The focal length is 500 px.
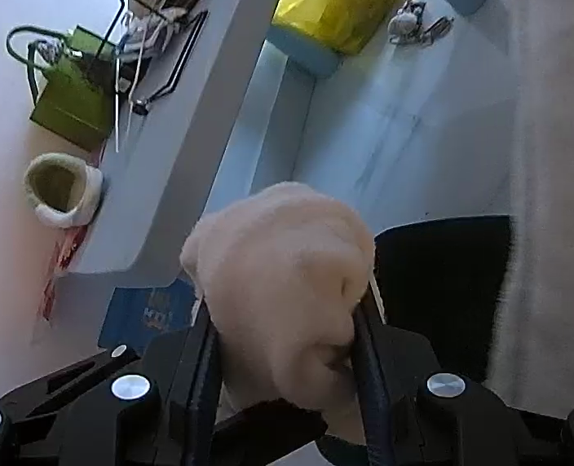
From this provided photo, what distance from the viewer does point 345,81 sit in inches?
44.73

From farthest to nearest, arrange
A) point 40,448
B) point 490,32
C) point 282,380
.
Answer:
1. point 490,32
2. point 282,380
3. point 40,448

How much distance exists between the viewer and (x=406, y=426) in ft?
0.250

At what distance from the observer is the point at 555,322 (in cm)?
13.8

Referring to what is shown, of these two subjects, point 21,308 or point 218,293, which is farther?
point 21,308

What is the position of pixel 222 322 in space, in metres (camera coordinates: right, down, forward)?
(-0.013, 0.019, 0.102)

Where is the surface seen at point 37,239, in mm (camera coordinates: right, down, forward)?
(-461, 24, 850)

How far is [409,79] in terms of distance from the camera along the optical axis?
949mm

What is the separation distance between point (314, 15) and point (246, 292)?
1.132 metres

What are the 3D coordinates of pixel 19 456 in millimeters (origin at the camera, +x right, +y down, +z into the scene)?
(-44, 39, 70)

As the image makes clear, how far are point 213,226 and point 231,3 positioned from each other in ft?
1.590

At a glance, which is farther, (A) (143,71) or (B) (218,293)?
(A) (143,71)

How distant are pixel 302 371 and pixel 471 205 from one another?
690 millimetres

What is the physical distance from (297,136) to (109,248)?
751 mm

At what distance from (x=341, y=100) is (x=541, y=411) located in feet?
3.461

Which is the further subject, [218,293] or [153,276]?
[153,276]

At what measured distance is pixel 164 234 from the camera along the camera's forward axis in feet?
1.474

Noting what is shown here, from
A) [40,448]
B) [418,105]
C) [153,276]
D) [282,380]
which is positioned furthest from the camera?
[418,105]

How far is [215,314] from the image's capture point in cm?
10.4

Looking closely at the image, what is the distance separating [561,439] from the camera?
0.238 ft

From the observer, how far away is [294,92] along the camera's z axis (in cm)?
121.3

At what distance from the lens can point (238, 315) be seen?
0.326 ft
